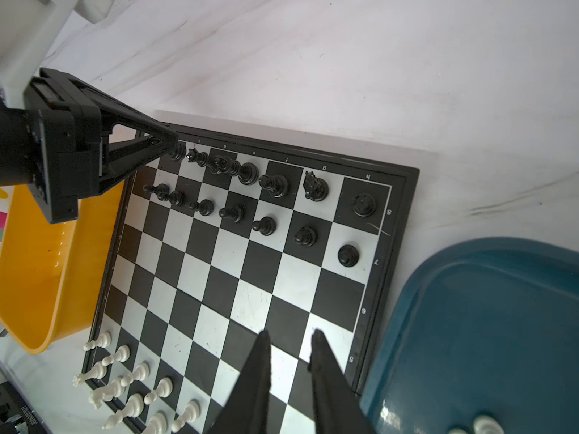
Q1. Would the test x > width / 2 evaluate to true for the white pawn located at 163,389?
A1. no

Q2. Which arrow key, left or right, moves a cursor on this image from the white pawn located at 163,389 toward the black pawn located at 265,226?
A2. right

